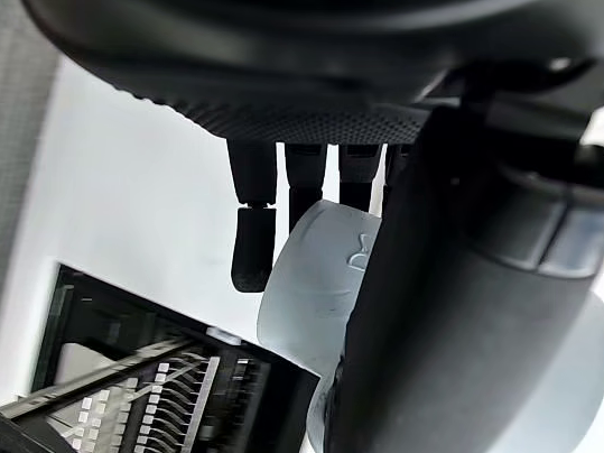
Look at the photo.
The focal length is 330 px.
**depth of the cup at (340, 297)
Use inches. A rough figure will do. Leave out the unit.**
4

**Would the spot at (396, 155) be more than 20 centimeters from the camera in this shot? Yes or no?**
no

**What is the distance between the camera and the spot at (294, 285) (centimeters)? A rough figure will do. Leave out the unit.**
11

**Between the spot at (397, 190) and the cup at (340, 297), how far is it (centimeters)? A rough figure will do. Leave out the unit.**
6

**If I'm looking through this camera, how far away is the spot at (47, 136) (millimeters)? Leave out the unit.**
762

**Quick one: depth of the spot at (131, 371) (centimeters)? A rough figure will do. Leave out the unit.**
51

